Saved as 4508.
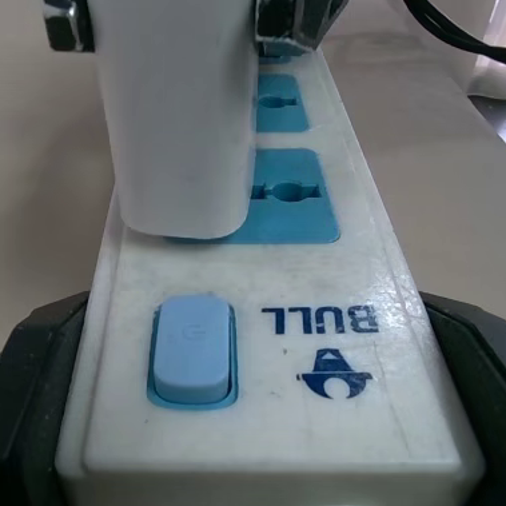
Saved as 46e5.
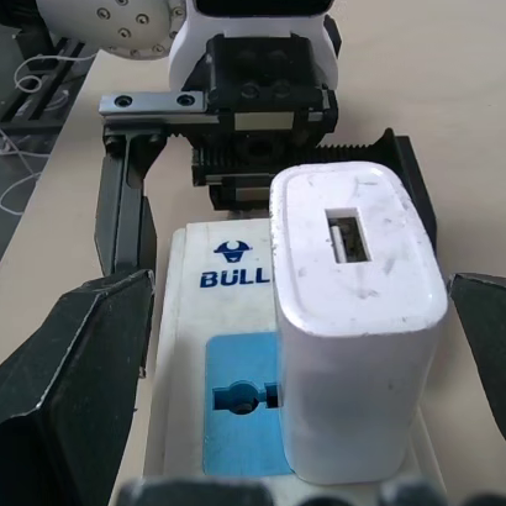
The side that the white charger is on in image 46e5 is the right.
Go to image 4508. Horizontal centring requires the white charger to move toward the right.
